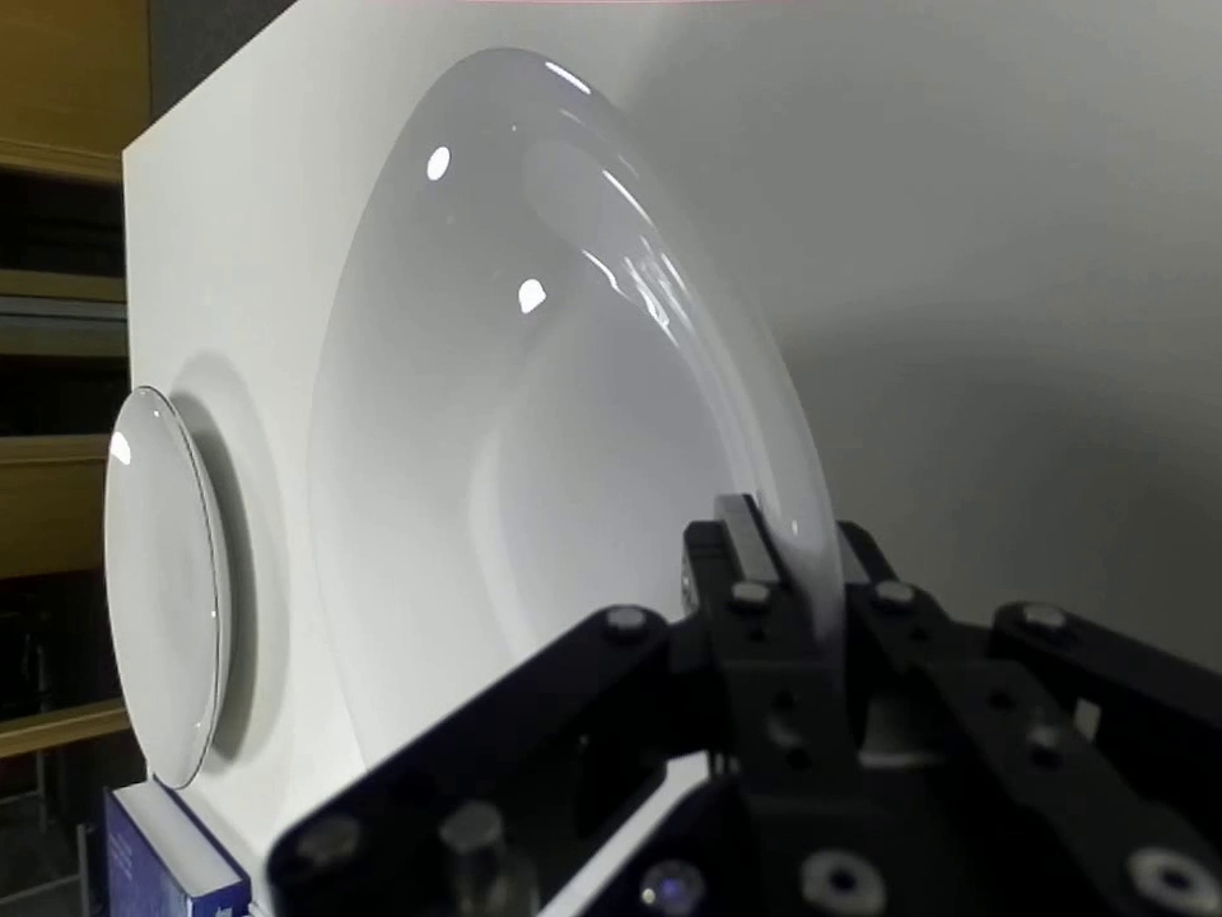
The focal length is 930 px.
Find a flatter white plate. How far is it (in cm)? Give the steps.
Location: (163, 524)
Edges: (148, 388), (187, 783)
Size in pixels = √((187 − 148)² + (783 − 388)²) = 397 px
Real size ≈ 22.9 cm
Distance = focal length × real size ÷ size in pixels = 930 × 22.9 ÷ 397 = 53.6 cm
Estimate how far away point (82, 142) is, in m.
2.59
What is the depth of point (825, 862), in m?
0.08
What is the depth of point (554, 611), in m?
0.25
